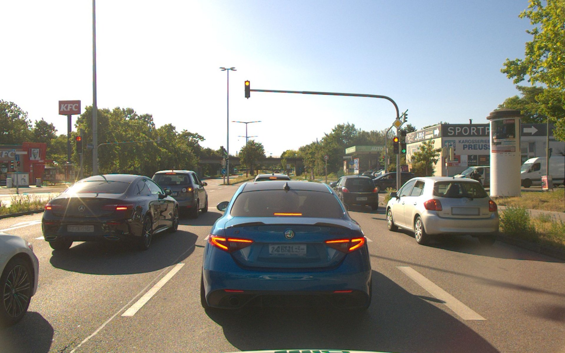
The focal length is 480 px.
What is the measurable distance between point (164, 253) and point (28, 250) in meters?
4.16

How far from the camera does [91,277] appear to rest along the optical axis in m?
6.87

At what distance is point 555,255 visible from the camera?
944cm

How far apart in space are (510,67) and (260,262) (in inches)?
975

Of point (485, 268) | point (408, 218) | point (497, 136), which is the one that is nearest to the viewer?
point (485, 268)

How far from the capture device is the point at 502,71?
83.7ft

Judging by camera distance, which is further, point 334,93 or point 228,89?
point 228,89

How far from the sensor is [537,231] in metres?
10.6

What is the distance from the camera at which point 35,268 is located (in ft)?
16.7

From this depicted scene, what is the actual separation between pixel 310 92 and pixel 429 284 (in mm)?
18852

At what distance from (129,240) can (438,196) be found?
21.3 ft

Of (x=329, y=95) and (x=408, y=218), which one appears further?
(x=329, y=95)

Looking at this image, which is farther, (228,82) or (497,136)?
(228,82)

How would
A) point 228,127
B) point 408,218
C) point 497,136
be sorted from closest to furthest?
1. point 408,218
2. point 497,136
3. point 228,127

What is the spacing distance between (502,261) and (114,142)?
68.7 meters

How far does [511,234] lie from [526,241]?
93 cm

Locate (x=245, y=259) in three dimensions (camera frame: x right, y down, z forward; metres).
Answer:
(-0.40, 0.79, 4.60)

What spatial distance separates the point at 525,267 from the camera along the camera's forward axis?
818 cm

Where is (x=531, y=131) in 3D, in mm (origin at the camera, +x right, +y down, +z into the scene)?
(28582, -4652, 55635)

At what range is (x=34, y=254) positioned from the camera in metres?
4.97

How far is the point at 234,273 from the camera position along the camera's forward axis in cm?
456

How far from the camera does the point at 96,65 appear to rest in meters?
25.5

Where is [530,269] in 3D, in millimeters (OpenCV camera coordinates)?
(4082, 1537, 7972)
